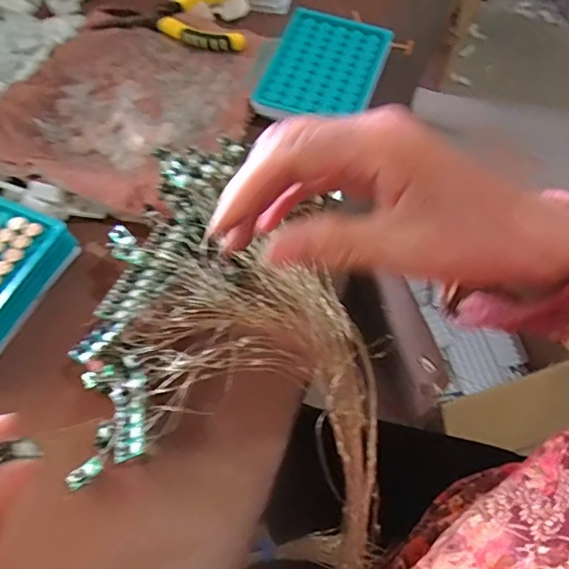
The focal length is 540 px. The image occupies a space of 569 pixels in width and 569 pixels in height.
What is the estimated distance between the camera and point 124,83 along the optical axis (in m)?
0.492

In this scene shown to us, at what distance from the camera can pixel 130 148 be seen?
0.451 metres

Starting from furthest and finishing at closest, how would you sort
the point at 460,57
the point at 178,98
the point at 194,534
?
the point at 460,57
the point at 178,98
the point at 194,534

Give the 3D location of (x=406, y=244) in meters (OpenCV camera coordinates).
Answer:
(0.046, -0.015, 0.203)

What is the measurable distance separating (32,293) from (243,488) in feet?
0.663

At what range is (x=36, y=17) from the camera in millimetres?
561

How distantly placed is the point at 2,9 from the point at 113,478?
1.602ft

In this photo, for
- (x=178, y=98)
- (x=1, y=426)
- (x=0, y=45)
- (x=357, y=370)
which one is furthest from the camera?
(x=0, y=45)

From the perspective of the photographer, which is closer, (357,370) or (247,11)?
(357,370)

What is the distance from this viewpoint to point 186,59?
1.663 feet

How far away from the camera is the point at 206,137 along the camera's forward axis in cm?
45.4

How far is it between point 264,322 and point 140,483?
12.6 centimetres

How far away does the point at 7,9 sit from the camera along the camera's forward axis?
548 millimetres

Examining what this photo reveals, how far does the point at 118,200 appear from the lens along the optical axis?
416mm

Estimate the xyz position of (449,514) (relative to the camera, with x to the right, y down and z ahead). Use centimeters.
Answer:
(12.1, 16.9, 39.7)

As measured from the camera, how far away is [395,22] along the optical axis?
0.589 meters

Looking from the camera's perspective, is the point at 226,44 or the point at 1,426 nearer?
the point at 1,426

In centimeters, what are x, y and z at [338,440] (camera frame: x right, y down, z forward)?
(3.6, 10.4, 35.8)

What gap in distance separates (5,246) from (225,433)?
200 mm

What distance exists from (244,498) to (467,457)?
0.295m

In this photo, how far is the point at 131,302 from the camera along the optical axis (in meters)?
0.344

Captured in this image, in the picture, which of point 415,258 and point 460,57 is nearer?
point 415,258

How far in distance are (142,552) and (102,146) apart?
315mm
